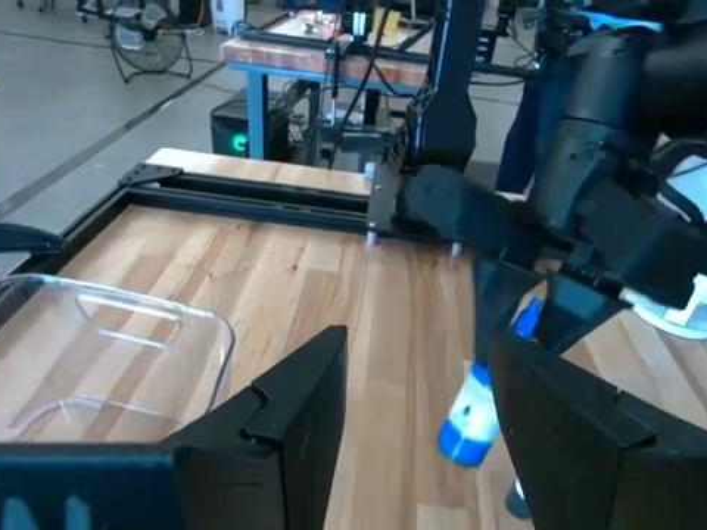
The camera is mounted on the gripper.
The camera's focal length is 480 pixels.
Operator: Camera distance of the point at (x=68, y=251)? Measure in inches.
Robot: Approx. 20.2in.
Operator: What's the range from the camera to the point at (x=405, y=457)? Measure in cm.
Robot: Approx. 35.3cm.
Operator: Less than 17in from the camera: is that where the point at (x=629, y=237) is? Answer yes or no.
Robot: Yes.
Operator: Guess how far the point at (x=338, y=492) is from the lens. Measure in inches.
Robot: Approx. 12.9in.
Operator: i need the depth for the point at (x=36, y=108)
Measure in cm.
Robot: Approx. 328.6cm.
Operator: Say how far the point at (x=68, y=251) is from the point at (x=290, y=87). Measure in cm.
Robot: Approx. 203.0cm.
